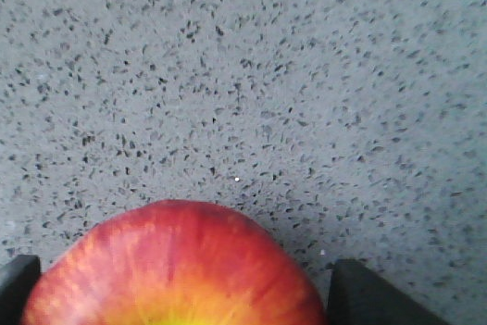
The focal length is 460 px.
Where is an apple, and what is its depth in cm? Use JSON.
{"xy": [175, 310], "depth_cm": 9.1}
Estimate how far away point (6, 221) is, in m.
0.159
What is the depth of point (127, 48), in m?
0.167
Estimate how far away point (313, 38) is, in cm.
16.3
